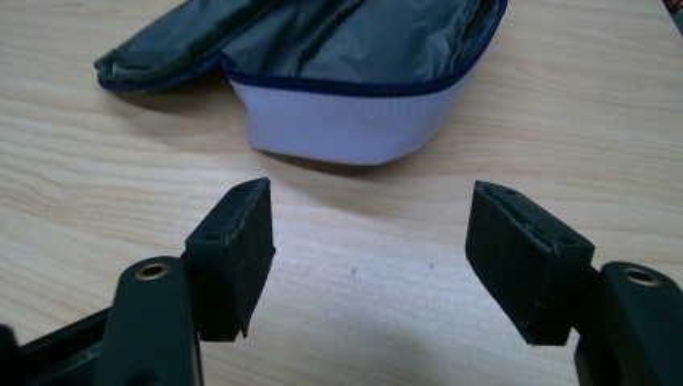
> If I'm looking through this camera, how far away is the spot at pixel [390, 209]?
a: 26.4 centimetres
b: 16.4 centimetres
b
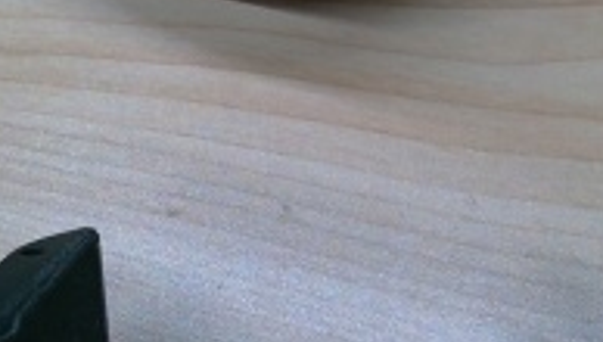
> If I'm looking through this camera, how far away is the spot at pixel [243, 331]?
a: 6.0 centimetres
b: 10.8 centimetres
b
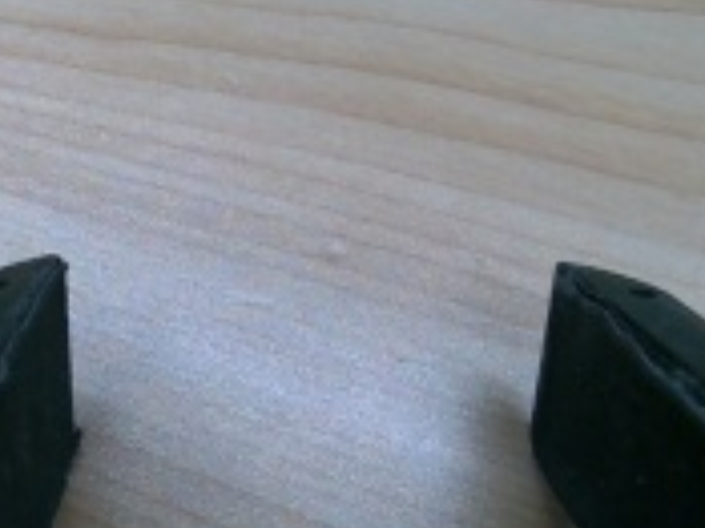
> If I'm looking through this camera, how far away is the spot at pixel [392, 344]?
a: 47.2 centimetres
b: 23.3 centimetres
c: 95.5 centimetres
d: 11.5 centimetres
d
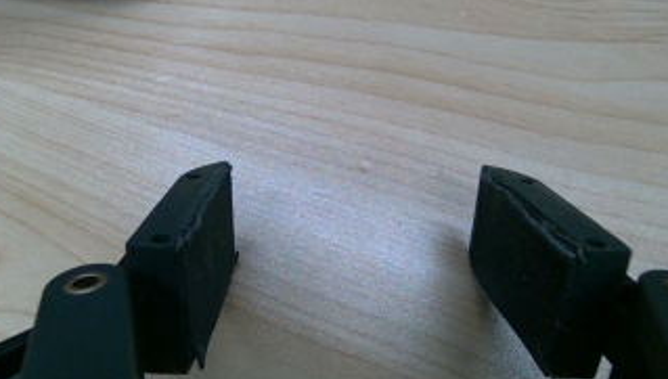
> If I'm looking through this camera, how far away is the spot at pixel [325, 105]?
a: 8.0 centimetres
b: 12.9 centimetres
b
